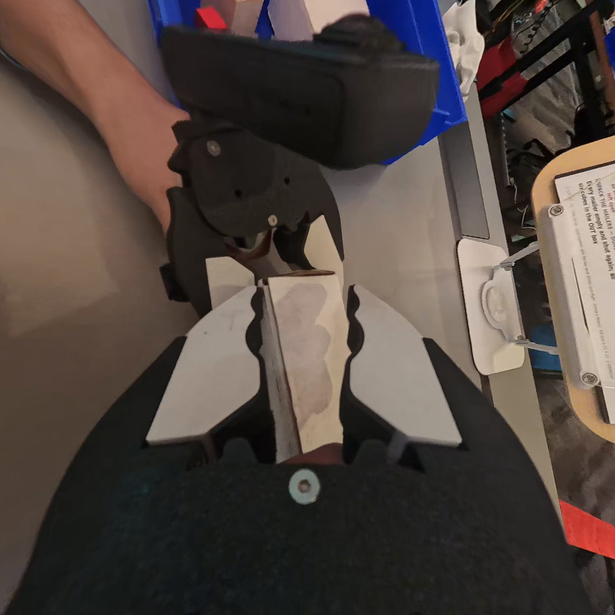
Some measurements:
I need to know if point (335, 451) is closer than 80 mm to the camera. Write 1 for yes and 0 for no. 0
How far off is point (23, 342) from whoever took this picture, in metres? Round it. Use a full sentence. The distance between the lens and point (23, 342) is 0.17 m.
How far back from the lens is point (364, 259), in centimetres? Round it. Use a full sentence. The distance from the camera to point (364, 259) is 32 cm.
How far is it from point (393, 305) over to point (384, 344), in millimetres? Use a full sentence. Going straight from point (393, 305) to point (384, 344) covers 264 mm.
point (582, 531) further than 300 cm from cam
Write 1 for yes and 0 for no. 0
